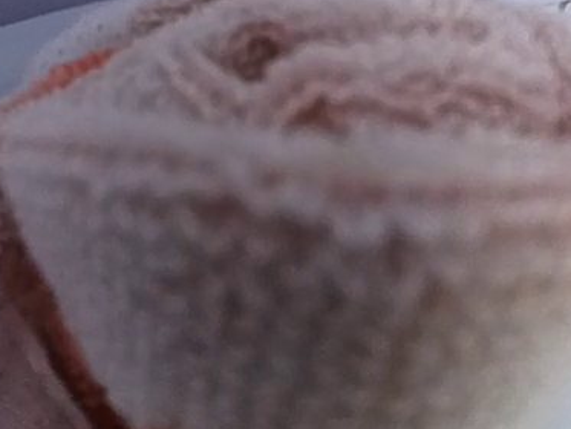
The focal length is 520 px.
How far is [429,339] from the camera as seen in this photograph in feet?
0.129

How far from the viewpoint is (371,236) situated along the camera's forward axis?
3.8cm

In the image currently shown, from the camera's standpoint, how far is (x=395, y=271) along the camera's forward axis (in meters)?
0.038

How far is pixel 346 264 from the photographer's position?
0.039m

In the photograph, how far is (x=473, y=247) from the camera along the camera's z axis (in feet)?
0.126

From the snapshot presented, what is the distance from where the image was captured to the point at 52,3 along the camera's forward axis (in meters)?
0.154

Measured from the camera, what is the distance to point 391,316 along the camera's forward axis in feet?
0.128

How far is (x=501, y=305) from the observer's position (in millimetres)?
39
